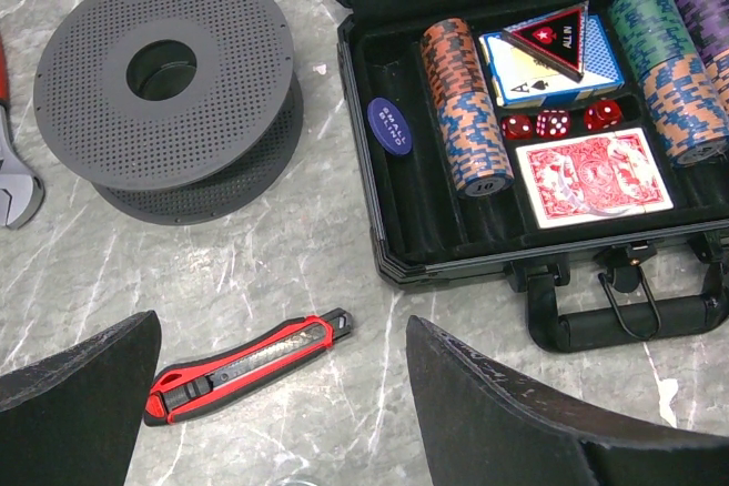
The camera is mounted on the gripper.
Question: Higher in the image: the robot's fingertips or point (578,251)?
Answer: point (578,251)

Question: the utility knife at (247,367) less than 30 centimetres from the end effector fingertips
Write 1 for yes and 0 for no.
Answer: 1

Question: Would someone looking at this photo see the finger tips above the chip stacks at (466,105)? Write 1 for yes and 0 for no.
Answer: 0

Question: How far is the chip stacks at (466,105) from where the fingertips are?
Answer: approx. 26.4 centimetres

